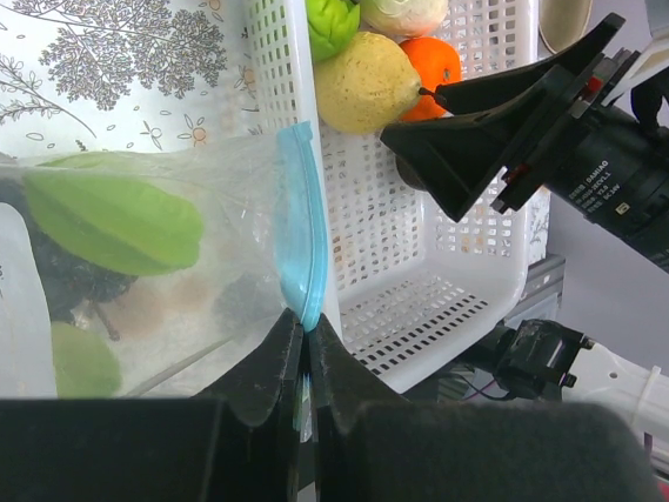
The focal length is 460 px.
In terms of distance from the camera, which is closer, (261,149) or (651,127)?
(651,127)

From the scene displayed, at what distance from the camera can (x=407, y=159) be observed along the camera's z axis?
311 mm

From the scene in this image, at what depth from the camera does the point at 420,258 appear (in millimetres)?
519

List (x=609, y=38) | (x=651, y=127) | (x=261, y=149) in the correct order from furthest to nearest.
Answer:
(x=261, y=149), (x=609, y=38), (x=651, y=127)

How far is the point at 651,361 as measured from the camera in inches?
29.05

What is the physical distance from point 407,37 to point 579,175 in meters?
0.20

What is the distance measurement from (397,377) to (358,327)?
0.228 ft

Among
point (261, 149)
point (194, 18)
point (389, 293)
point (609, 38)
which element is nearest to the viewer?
point (609, 38)

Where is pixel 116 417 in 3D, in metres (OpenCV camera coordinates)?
(-0.016, 0.012, 0.032)

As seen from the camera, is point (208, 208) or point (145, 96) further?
point (208, 208)

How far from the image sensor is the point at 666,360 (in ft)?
2.38

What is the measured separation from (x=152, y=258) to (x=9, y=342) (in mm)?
80

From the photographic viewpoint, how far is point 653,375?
458mm

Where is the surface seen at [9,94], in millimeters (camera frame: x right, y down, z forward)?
(-181, -87, 247)

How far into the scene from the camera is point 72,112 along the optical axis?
269 mm

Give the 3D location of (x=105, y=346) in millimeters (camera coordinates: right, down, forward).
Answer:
(-156, 65, 302)

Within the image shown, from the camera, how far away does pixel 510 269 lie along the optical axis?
0.47 metres

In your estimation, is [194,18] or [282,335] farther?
[194,18]

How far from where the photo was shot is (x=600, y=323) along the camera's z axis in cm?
77.8

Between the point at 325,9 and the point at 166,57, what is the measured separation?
0.11 meters

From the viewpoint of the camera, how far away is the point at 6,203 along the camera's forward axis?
21.4 cm

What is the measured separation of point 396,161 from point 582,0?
33.4 cm

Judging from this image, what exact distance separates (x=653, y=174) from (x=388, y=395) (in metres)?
0.24
